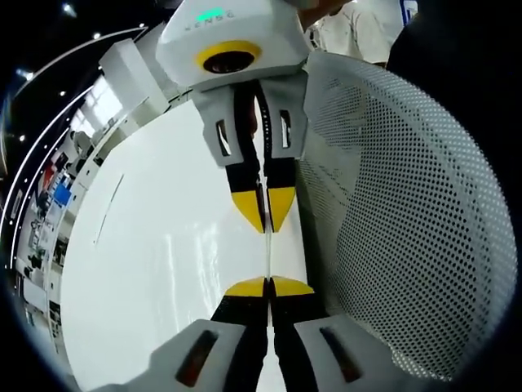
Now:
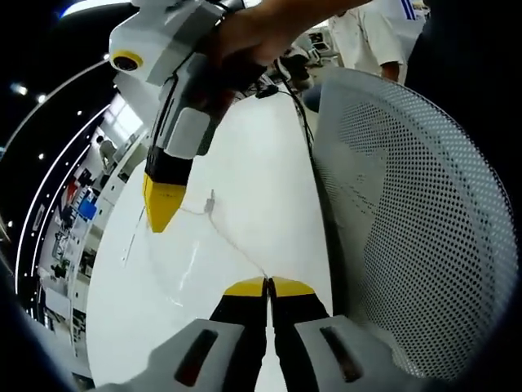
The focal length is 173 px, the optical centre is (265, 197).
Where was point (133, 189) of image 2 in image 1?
[106, 173]
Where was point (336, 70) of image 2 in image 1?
[317, 54]
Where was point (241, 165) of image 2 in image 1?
hidden
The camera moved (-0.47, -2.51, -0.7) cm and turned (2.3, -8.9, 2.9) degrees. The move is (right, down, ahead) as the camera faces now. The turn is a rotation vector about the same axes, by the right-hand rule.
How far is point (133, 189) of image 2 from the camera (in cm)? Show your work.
Match in image 1: (106, 173)
Lens distortion: too large to triangulate
Depth: about 74.7 cm
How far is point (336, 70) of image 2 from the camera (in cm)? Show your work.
Match in image 1: (317, 54)
Lens distortion: too large to triangulate
Depth: about 17.1 cm
